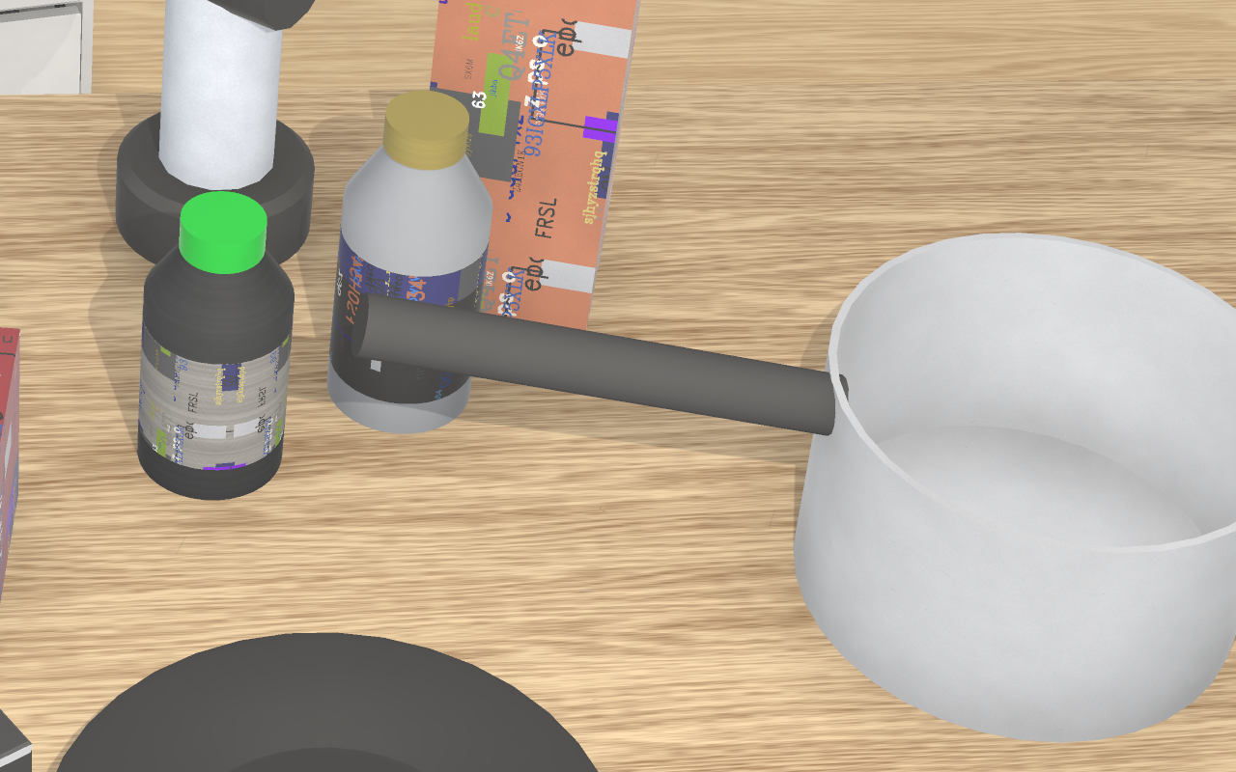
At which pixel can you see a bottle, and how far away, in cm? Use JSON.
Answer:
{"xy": [410, 254], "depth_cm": 121.2}

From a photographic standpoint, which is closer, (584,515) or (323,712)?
(323,712)

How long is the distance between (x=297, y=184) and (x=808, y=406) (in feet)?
0.84

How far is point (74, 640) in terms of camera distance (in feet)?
3.83

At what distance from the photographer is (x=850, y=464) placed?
116.5 cm

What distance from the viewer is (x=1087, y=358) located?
1.28 meters

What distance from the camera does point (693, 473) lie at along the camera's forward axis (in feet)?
4.17

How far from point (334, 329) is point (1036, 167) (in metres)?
0.35

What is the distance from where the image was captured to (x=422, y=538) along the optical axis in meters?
1.23

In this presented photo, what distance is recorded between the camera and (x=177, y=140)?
1.30 meters

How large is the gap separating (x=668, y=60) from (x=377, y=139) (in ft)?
4.25

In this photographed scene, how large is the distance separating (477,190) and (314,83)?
140.0 cm

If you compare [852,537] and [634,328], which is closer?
[852,537]

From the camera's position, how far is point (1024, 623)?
1.15 m

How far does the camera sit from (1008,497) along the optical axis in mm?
1277

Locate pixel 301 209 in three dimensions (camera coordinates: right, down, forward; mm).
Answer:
(-124, -69, 1323)

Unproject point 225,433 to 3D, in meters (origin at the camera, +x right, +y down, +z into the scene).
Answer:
(-0.140, 0.017, 1.208)
